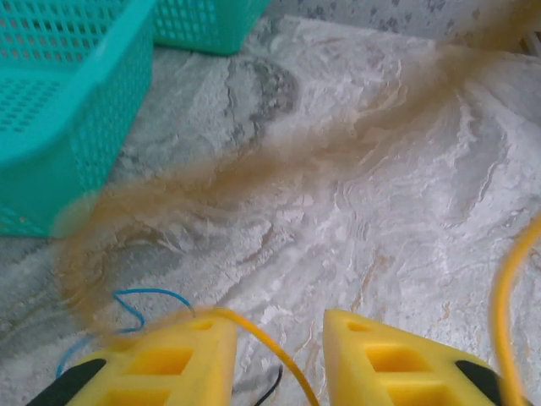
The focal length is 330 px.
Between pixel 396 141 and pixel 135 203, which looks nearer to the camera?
pixel 135 203

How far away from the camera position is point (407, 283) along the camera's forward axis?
0.707 ft

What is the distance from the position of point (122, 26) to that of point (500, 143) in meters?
0.330

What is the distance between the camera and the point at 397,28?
515mm

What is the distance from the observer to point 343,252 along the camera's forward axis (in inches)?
8.97

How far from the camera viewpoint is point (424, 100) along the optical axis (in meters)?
0.350

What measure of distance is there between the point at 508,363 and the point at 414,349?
0.536 ft

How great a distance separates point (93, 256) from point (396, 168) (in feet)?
0.791

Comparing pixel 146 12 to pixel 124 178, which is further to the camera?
pixel 124 178

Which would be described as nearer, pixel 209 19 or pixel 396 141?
pixel 396 141

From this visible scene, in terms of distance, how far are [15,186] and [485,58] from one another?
19.77 inches

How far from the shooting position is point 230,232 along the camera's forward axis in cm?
23.4

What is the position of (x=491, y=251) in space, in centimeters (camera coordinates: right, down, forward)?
(15.5, 3.4, 23.5)

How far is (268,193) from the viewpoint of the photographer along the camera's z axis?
0.846 feet

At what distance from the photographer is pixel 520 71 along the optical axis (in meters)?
0.400

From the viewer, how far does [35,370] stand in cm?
17.3

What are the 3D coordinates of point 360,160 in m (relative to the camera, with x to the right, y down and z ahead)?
(0.074, -0.037, 0.286)

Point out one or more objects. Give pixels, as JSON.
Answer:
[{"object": "blue cable", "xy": [150, 290]}]
